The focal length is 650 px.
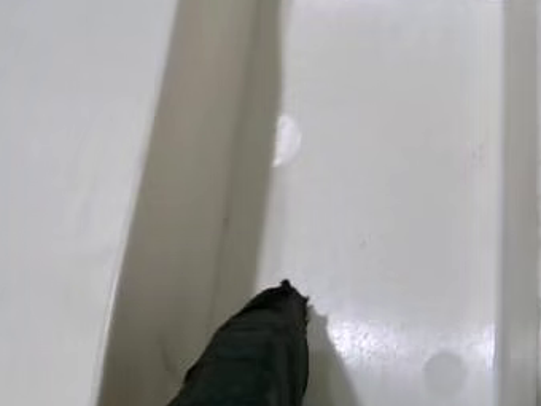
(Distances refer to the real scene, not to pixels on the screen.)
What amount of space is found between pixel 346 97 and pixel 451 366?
0.06m

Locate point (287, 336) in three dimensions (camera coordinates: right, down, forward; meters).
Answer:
(0.002, 0.019, 0.090)

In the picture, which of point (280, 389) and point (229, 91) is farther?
point (229, 91)

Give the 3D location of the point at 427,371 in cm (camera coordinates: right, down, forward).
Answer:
(2.6, 2.8, 10.2)

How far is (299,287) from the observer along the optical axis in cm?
11.2

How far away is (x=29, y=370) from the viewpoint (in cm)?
11.0

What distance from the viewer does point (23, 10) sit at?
146mm

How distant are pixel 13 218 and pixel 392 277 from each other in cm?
7.0

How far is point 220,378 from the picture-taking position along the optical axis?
0.08 m

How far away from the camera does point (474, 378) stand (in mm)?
98

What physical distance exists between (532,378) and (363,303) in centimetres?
3.5

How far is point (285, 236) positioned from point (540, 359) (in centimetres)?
5.2

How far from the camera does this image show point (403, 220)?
114mm

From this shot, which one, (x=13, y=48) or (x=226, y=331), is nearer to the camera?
(x=226, y=331)

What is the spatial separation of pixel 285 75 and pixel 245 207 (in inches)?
1.19

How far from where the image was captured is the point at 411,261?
0.11 m

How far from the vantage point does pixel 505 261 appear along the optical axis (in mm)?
104

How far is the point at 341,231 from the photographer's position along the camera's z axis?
0.12m

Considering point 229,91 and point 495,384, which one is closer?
point 495,384

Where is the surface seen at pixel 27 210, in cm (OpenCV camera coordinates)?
(-4.4, 0.2, 12.3)

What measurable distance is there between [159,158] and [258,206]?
2.0cm
